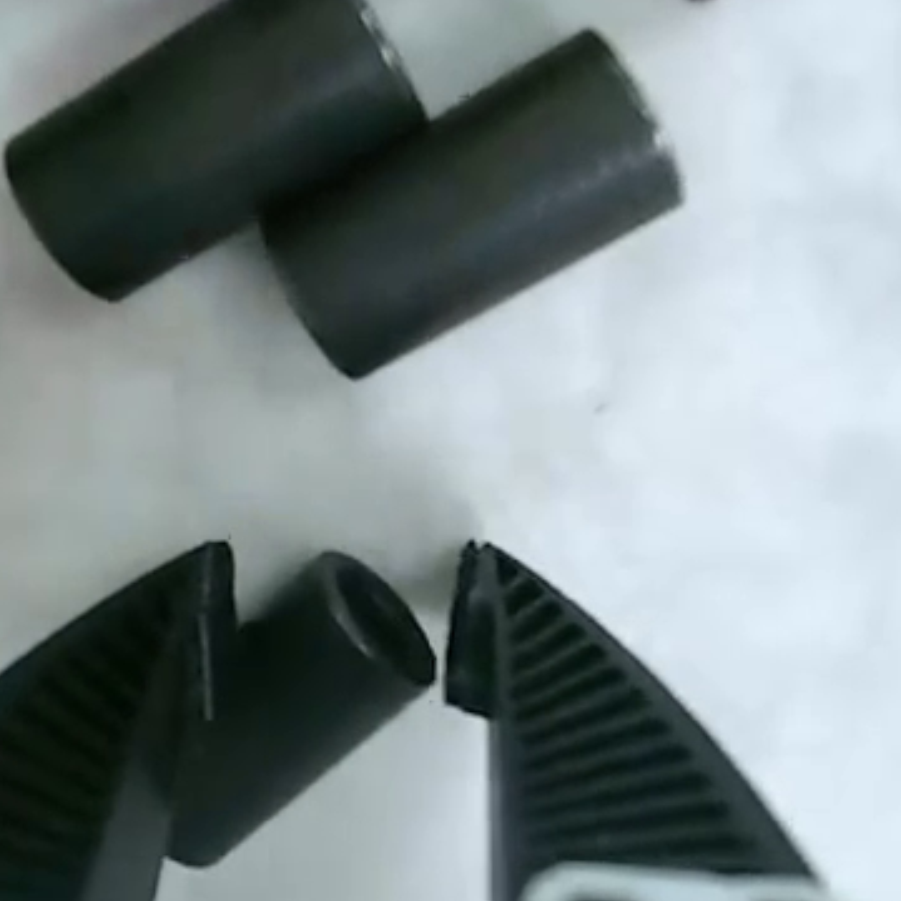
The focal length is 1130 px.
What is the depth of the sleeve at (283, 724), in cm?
12.2
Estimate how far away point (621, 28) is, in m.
0.105
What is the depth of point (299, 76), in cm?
9.3
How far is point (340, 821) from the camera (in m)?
0.138
